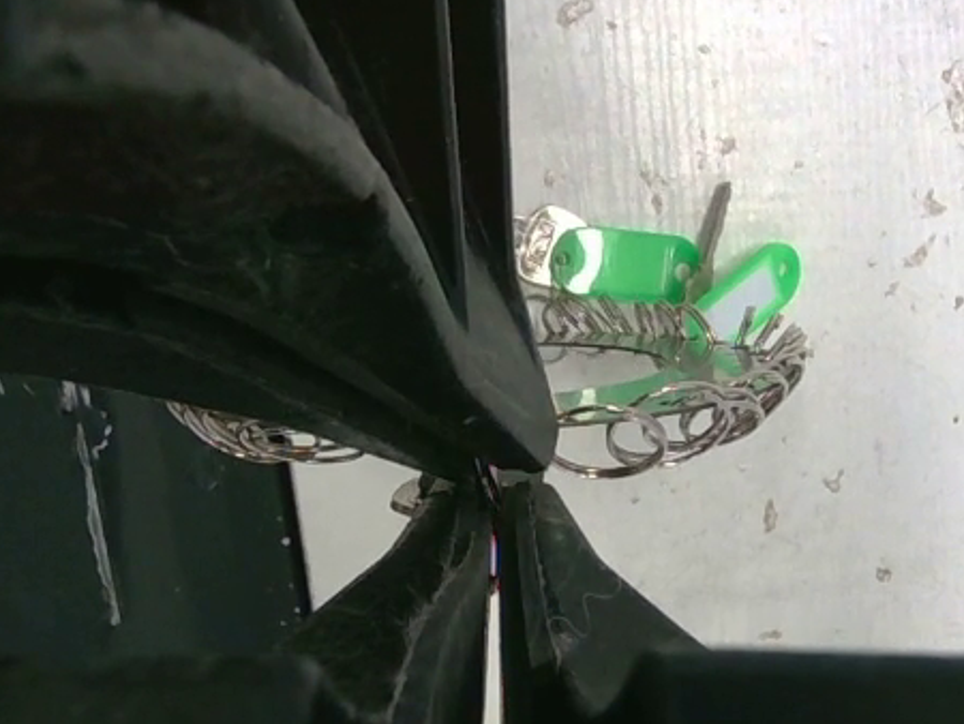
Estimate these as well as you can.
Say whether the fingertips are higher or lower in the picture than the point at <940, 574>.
higher

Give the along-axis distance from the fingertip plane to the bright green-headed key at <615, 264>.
approx. 131 mm

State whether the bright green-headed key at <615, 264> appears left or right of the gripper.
right

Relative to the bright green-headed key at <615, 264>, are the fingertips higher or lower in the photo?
lower

